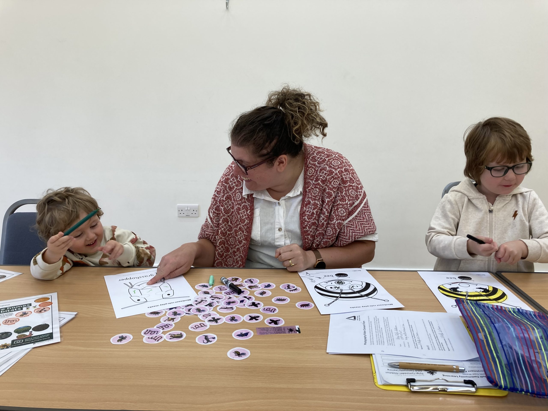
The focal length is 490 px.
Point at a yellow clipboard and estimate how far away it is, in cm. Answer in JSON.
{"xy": [405, 389], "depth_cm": 81.0}
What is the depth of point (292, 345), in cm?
92.6
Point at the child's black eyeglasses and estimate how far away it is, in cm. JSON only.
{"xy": [513, 168], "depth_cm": 137.0}
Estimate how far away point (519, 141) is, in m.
1.37
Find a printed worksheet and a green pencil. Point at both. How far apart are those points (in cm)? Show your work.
Printed worksheet: at (400, 335), depth ~ 94.5 cm
Green pencil: at (80, 222), depth ~ 126.4 cm
Difference in the image plane ~ 77.4 cm
Depth difference = 126.4 - 94.5 = 31.9 cm
Straight-line distance = sqrt(difference in the image plane**2 + depth difference**2) = sqrt(77.4**2 + 31.9**2) = 83.7 cm
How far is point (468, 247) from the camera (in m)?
1.33
